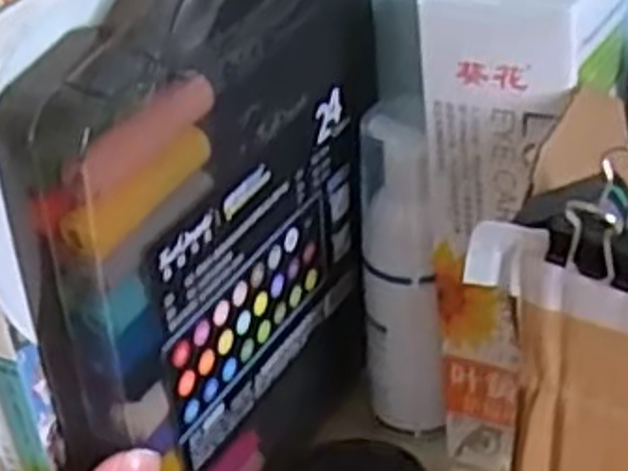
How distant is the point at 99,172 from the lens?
0.259 meters

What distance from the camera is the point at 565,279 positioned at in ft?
0.780

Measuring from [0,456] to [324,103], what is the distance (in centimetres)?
15.3

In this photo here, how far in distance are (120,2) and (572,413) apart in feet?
0.522

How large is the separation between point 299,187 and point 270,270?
2.8 centimetres

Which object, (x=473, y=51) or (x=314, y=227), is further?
(x=314, y=227)

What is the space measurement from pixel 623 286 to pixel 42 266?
149mm

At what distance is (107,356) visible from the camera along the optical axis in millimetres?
283

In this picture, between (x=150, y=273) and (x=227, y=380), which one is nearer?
(x=150, y=273)

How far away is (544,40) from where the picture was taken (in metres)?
0.288

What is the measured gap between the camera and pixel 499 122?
305 mm

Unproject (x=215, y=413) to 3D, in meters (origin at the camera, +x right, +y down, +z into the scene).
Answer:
(-0.031, 0.056, 0.330)

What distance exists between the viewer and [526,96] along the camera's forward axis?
0.975ft

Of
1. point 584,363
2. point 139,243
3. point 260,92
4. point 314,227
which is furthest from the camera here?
point 314,227

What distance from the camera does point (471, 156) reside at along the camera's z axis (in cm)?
31.6

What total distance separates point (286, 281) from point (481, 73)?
94mm

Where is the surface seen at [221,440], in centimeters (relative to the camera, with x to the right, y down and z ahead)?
(-3.0, 6.5, 33.7)

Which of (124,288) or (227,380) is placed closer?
(124,288)

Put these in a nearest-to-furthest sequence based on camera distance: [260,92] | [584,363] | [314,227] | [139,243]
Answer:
1. [584,363]
2. [139,243]
3. [260,92]
4. [314,227]

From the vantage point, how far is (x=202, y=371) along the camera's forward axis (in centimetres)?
31.6

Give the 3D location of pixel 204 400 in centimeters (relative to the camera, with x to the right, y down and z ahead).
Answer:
(-3.3, 5.0, 32.0)

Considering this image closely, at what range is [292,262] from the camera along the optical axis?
0.351 metres
